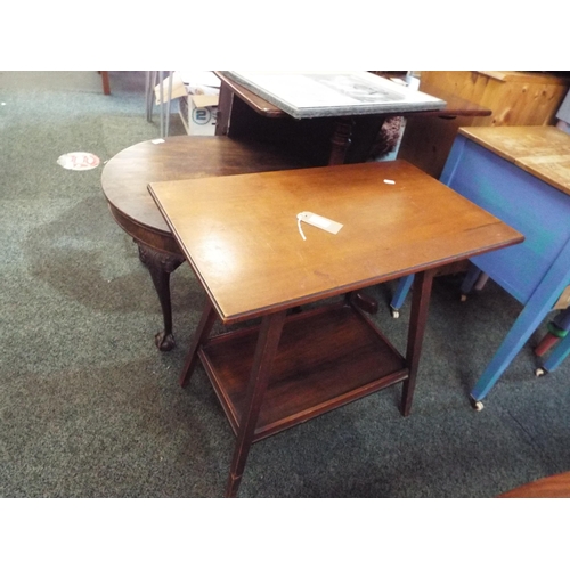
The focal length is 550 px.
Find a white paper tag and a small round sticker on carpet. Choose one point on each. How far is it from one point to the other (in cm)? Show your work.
White paper tag: at (319, 221), depth: about 102.4 cm
Small round sticker on carpet: at (79, 161), depth: about 236.7 cm
Offset in the image plane: about 104.3 cm
Depth offset = 236.7 - 102.4 = 134.3 cm
Total distance = sqrt(offset in the image plane^2 + depth offset^2) = sqrt(104.3^2 + 134.3^2) = 170.0 cm
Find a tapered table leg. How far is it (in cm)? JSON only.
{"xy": [255, 396], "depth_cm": 106.6}
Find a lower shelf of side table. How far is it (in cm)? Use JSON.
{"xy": [304, 366], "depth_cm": 133.7}
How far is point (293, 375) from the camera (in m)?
1.309
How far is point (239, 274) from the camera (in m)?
0.885
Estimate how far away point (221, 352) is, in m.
1.336
